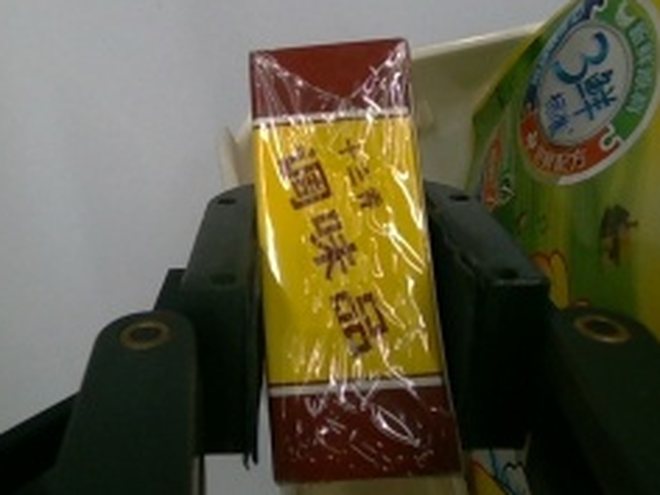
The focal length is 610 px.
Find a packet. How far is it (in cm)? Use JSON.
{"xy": [359, 409], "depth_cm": 8.2}
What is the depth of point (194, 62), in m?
0.218
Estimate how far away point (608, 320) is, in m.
0.070
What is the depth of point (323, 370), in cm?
8.3
